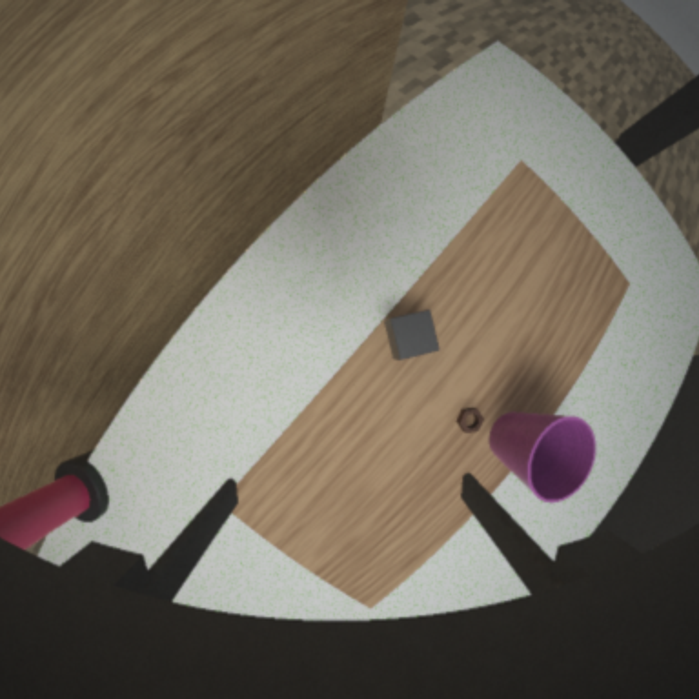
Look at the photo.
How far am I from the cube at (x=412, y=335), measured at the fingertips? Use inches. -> 9.2 inches
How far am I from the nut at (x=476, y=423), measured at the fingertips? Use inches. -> 11.5 inches
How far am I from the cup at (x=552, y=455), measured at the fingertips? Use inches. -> 12.4 inches
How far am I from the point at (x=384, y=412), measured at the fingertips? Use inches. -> 10.2 inches
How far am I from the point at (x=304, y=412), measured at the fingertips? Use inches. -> 10.2 inches
